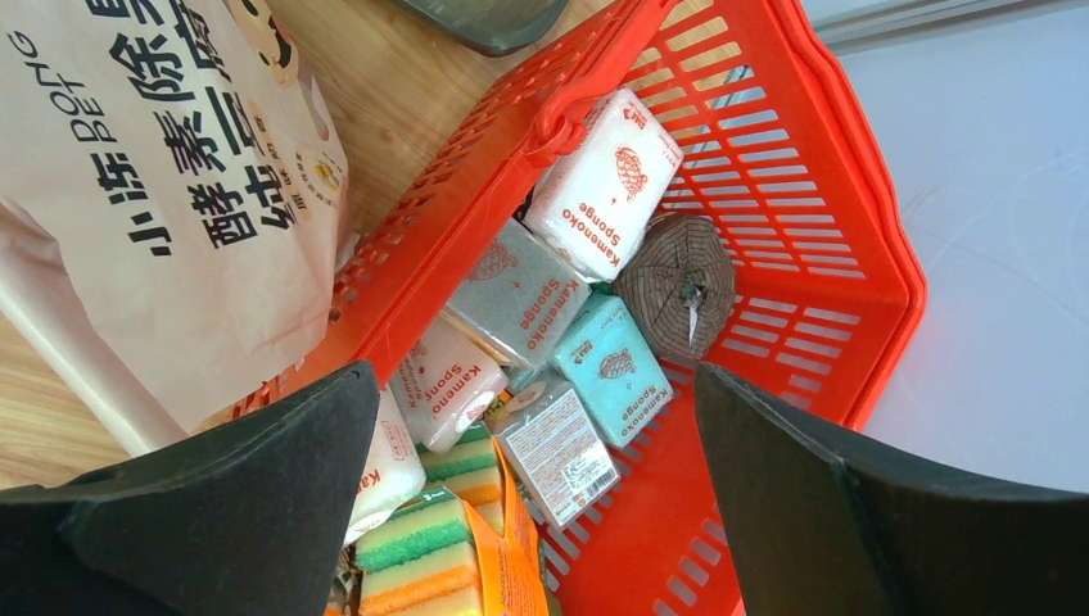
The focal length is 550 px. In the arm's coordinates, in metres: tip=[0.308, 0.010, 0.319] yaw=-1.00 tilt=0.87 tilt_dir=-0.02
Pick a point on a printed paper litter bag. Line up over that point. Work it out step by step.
Printed paper litter bag: at (175, 163)
Spot straight below the gripper: (420, 322)
Error right in the picture ≈ -0.073 m
Error up in the picture ≈ 0.059 m
Picture right, in the arm's axes = (cos(yaw), sin(yaw)) = (cos(-1.00), sin(-1.00)) = (0.540, -0.841)
Picture up, in the arm's axes = (-sin(yaw), cos(yaw)) = (0.841, 0.540)
Move = error right · picture right + error up · picture up = -0.073 · (0.540, -0.841) + 0.059 · (0.841, 0.540) = (0.010, 0.093) m
New position = tip + move = (0.308, 0.010) + (0.010, 0.093) = (0.318, 0.103) m
Distance to move = √(0.010² + 0.093²) = 0.094 m
Already lined up (within 0.02 m)? 0.094 ≥ 0.02, so no
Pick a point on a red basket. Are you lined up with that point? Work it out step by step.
Red basket: at (731, 71)
Spot straight below the gripper: (420, 322)
Error right in the picture ≈ 0.208 m
Error up in the picture ≈ 0.119 m
Picture right, in the arm's axes = (cos(yaw), sin(yaw)) = (cos(-1.00), sin(-1.00)) = (0.540, -0.841)
Picture up, in the arm's axes = (-sin(yaw), cos(yaw)) = (0.841, 0.540)
Move = error right · picture right + error up · picture up = 0.208 · (0.540, -0.841) + 0.119 · (0.841, 0.540) = (0.212, -0.111) m
New position = tip + move = (0.308, 0.010) + (0.212, -0.111) = (0.520, -0.101) m
Distance to move = √(0.212² + (-0.111)²) = 0.239 m
Lined up (within 0.02 m)? 0.239 ≥ 0.02, so no
